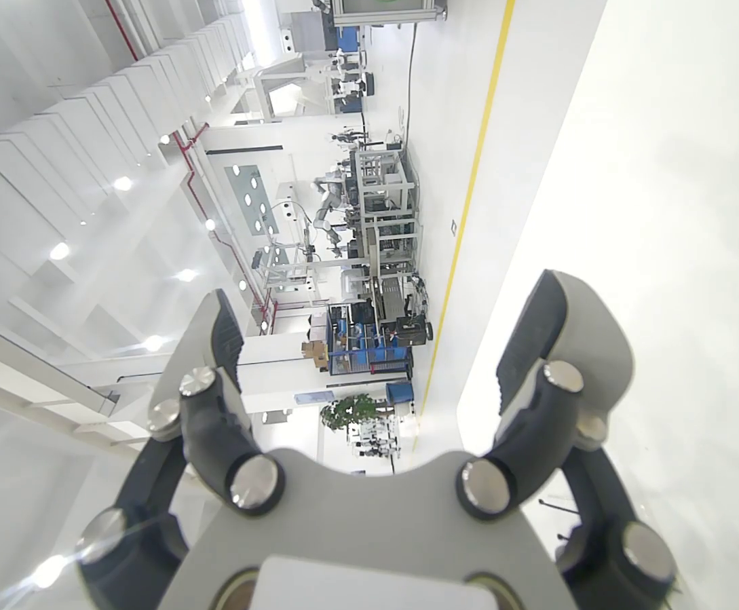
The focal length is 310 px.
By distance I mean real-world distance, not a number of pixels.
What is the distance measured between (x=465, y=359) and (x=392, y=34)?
17.087ft

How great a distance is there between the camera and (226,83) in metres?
11.688

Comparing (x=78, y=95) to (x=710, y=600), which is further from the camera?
(x=78, y=95)

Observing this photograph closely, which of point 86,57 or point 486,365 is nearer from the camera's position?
point 486,365

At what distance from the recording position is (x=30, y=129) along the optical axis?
6206 mm

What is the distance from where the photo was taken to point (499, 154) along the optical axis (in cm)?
174.8

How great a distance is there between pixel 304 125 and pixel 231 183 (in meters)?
3.845

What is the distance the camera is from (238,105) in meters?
11.916

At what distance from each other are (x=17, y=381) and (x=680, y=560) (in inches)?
319.20

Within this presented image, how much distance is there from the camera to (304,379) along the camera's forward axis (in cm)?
688.1

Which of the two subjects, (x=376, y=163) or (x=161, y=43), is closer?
(x=376, y=163)

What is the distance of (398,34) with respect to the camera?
4076 mm

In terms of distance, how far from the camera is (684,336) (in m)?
0.220

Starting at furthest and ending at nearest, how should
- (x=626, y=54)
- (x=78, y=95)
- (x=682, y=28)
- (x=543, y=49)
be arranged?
(x=78, y=95)
(x=543, y=49)
(x=626, y=54)
(x=682, y=28)

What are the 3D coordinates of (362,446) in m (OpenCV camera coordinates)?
(-0.227, 4.420, 10.257)

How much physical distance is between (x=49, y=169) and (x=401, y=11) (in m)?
8.754

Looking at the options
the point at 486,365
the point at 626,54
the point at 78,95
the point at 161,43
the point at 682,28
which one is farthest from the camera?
the point at 161,43

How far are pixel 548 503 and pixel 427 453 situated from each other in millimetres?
5921

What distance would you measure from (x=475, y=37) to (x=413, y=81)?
2.094 metres

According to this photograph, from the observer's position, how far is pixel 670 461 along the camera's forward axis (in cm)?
24.7

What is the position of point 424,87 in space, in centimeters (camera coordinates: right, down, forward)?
(62.0, -246.1, 310.3)

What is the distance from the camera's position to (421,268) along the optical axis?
4.434m

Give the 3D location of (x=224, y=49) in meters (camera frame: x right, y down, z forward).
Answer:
(-5.800, -10.271, 11.012)
